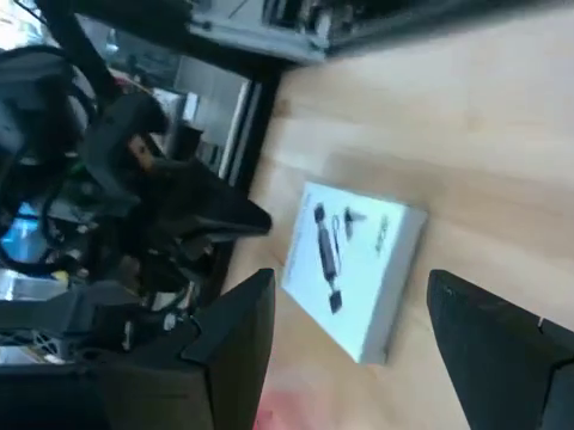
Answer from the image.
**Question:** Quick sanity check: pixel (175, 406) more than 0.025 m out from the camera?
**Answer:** yep

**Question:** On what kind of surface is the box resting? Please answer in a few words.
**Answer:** A light wooden tabletop.

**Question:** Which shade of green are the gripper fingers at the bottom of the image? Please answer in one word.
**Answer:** Black.

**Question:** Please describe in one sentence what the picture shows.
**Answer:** A white box with dark markings on its top rests on a pale wooden surface between two dark gripper fingers, with black robotic equipment and cables visible at the left.

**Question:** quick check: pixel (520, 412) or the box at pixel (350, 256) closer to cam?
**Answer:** pixel (520, 412)

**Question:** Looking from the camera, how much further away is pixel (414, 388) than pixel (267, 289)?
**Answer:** 0.077 m

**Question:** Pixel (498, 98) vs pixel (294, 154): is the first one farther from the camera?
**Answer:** nope

